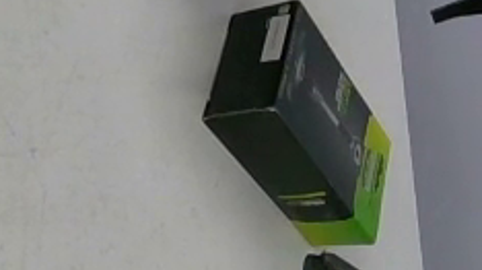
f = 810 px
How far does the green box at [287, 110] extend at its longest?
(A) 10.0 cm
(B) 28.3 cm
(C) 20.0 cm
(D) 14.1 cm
(C) 20.0 cm
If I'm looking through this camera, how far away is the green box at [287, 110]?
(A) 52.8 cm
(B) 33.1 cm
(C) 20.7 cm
(A) 52.8 cm
